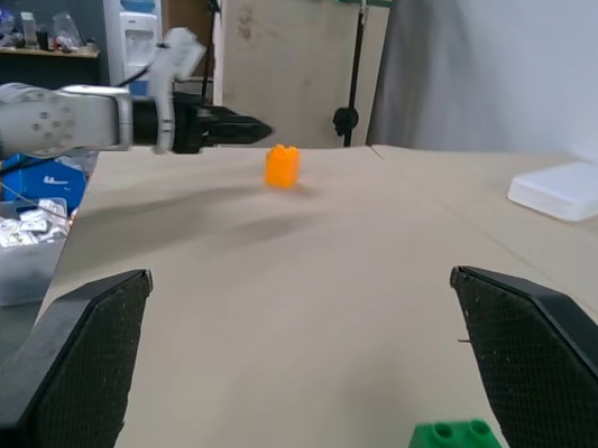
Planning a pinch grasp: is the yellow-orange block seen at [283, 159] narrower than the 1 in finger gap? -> no
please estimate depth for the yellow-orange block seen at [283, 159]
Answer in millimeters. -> I'd estimate 524 mm.
